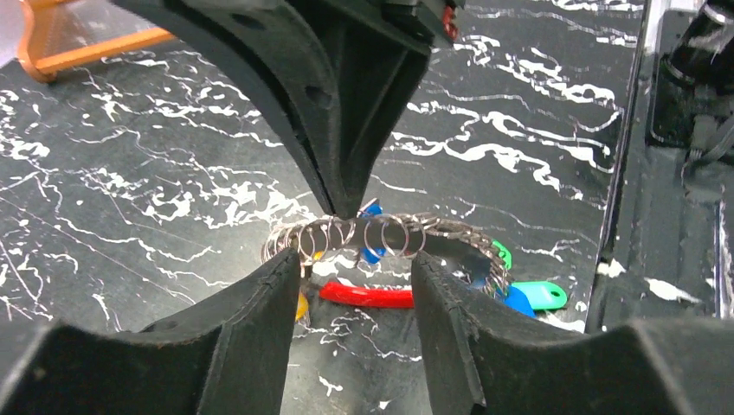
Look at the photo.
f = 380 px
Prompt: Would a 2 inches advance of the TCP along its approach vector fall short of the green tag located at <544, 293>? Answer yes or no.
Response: No

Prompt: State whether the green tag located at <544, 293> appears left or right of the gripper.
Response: The side of the gripper that the green tag located at <544, 293> is on is the right.

